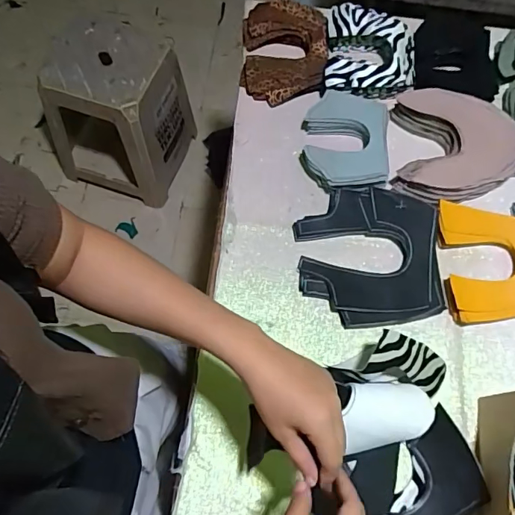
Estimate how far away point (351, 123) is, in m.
0.668
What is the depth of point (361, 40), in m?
0.714
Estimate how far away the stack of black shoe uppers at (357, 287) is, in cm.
61.9
